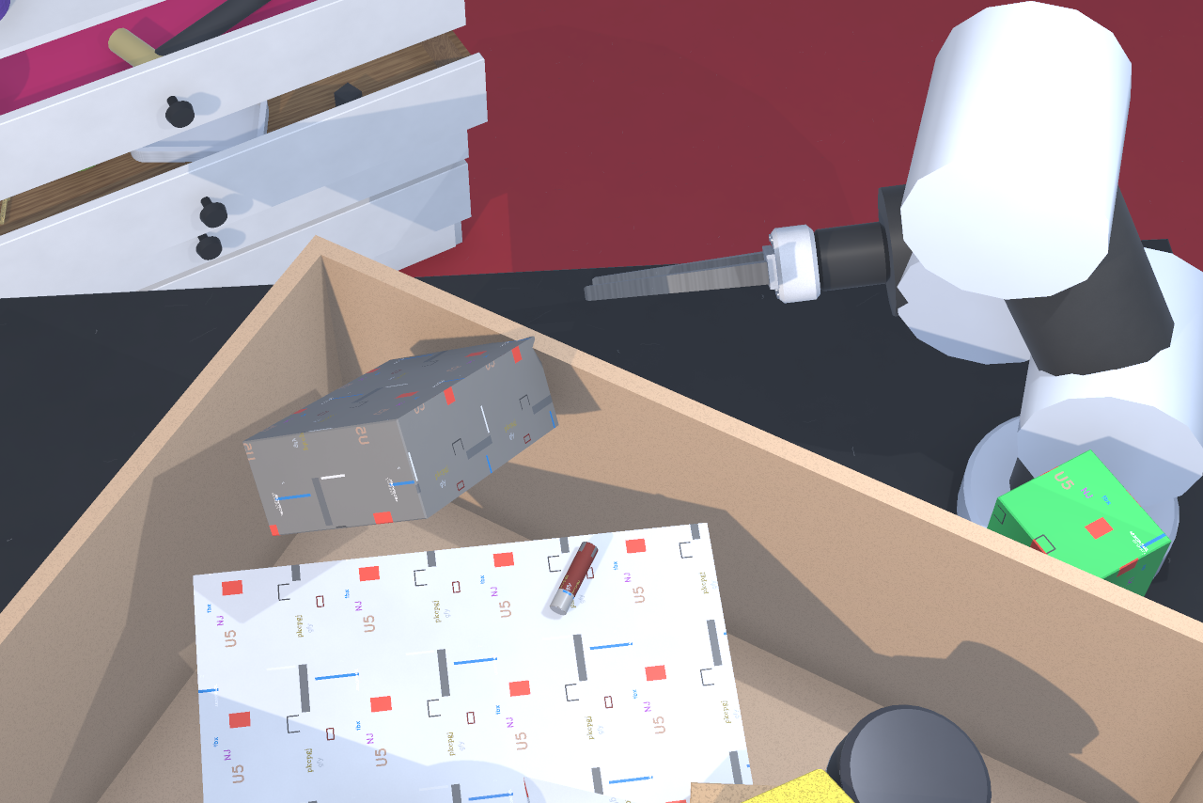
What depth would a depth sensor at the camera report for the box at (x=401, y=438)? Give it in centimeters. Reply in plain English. From where the picture was taken, the box at (x=401, y=438) is about 95.7 cm away.
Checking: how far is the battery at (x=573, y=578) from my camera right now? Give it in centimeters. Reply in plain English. Relative to the camera, the battery at (x=573, y=578) sits at a depth of 105.9 cm.
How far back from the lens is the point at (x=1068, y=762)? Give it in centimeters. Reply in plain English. The depth of the point at (x=1068, y=762) is 112.7 cm.
